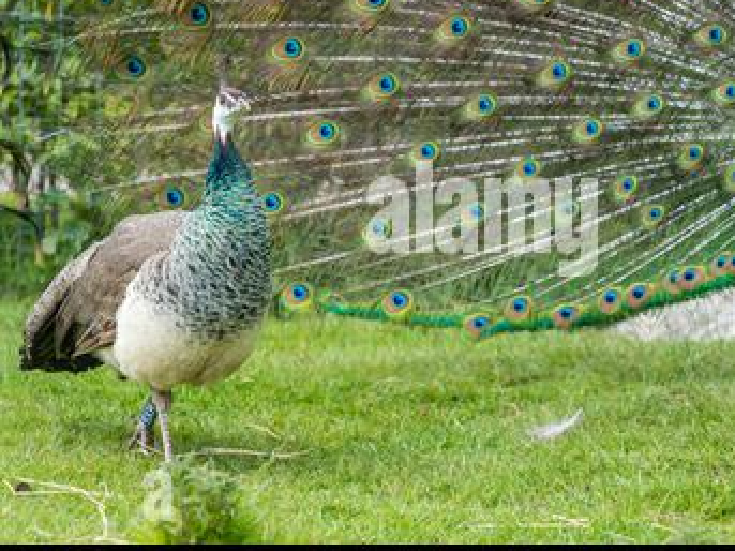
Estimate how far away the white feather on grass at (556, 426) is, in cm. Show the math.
Opposite edges: (530, 436), (583, 414)
Physical size ≈ 19.6 cm
Size in the image = √((583 − 530)² + (436 − 414)²) = 57 px
Focal length ≈ 1610 px
Distance from the camera = focal length × physical size / size in the image = 1610 × 19.6 / 57 = 553.6 cm
